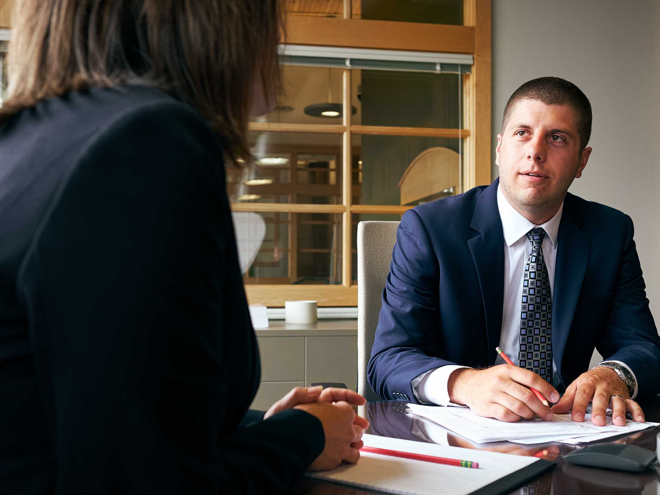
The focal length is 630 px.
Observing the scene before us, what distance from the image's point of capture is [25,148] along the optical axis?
1.74ft

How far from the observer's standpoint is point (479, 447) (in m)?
0.88

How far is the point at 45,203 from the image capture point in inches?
18.9

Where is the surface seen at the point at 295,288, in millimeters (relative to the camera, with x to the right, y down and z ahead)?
(-182, 217, 3320)

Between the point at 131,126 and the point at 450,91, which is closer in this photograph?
the point at 131,126

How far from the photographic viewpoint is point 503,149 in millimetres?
1693

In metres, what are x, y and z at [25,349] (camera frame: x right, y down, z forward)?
(-0.24, 0.08, 0.50)

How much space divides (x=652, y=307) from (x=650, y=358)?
236cm

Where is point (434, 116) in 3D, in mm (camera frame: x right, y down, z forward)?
(581, -725, 3481)

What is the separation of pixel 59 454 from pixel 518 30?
350 centimetres

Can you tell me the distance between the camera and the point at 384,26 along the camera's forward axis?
3337mm

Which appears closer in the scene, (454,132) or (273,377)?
(273,377)

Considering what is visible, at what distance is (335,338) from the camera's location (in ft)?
9.44

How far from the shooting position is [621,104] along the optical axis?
3.52 metres

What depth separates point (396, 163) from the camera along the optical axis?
3.44 meters

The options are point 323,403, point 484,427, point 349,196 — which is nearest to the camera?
point 323,403

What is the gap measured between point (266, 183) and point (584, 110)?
195 centimetres

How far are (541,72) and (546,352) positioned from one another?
2.37 metres

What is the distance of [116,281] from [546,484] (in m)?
0.53

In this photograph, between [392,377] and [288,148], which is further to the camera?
[288,148]

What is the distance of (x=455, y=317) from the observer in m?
1.56

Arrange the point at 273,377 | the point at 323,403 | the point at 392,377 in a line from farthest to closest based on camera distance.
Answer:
1. the point at 273,377
2. the point at 392,377
3. the point at 323,403

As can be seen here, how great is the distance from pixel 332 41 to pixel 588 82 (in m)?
1.45
